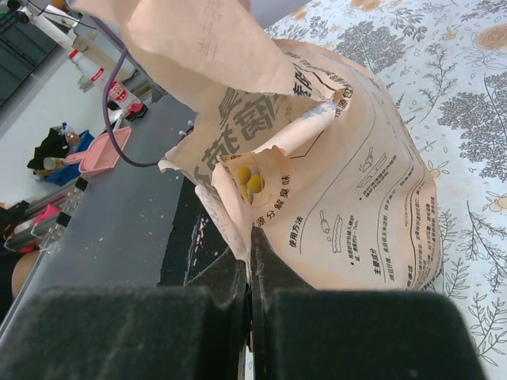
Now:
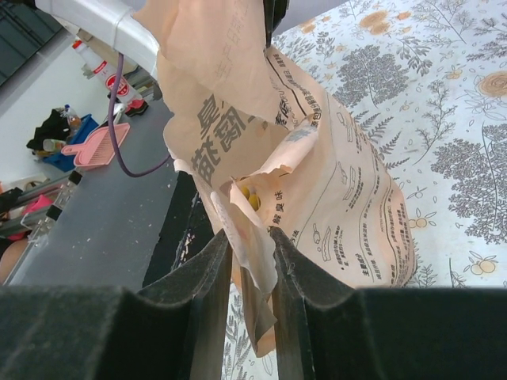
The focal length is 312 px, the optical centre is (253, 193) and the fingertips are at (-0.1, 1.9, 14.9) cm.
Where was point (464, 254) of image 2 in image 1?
[481, 195]
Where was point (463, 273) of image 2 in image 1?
[482, 212]
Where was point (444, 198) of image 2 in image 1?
[455, 147]
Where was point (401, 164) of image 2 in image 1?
[407, 123]
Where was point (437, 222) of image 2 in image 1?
[450, 170]
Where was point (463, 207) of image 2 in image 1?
[474, 153]
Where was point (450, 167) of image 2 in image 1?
[456, 119]
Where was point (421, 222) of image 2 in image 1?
[434, 172]
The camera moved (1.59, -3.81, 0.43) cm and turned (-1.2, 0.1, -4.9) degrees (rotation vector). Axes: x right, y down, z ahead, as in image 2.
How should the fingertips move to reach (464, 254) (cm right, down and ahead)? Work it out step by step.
Match in image 1: (481, 195)
Lens distortion: small
Without the rotation = (481, 195) rotated by (1.2, -0.1, 4.9) degrees = (479, 208)
Parallax in y = 208 - 254 = -46 px
Pixels from centre = 208 - 193 = 15 px
Depth = (focal length * move down - pixels from centre * move ahead) / parallax = (312 * (-3.81) - 15 * 0.43) / (-46) = (-1188.72 - 6.45) / (-46) = -1195.17 / (-46) = 26.0 cm
Right of the camera ~ 17.8 cm
Down from the camera ~ 5.2 cm
Offset = (right, down, depth) - fingertips = (17.8, 5.2, 26.0) - (-0.1, 1.9, 14.9) = (17.9, 3.3, 11.1) cm
Would the fingertips close on that exact spot? no
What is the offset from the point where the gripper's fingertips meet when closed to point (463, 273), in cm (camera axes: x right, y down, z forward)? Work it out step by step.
Match in image 1: (482, 212)
Lens distortion: small
Without the rotation = (482, 212) rotated by (1.2, -0.1, 4.9) degrees = (479, 225)
Parallax in y = 225 - 273 = -48 px
Pixels from centre = 225 - 193 = 32 px
Depth = (focal length * move down - pixels from centre * move ahead) / parallax = (312 * (-3.81) - 32 * 0.43) / (-48) = (-1188.72 - 13.76) / (-48) = -1202.48 / (-48) = 25.1 cm
Right of the camera ~ 17.1 cm
Down from the camera ~ 6.5 cm
Offset = (right, down, depth) - fingertips = (17.1, 6.5, 25.1) - (-0.1, 1.9, 14.9) = (17.2, 4.6, 10.2) cm
Would the fingertips close on that exact spot? no
